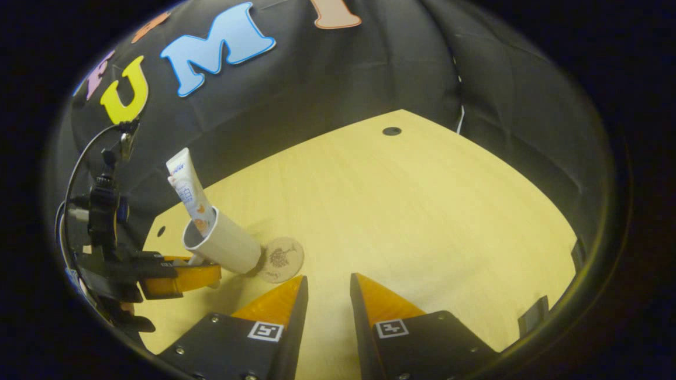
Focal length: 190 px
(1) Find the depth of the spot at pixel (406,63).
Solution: 18.4 inches
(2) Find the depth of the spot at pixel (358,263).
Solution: 9.6 inches
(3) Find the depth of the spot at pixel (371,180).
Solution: 14.4 inches
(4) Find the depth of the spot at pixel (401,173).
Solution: 14.1 inches
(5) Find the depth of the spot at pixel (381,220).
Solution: 11.4 inches
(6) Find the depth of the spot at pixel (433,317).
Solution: 2.5 inches
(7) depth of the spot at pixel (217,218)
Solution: 8.1 inches
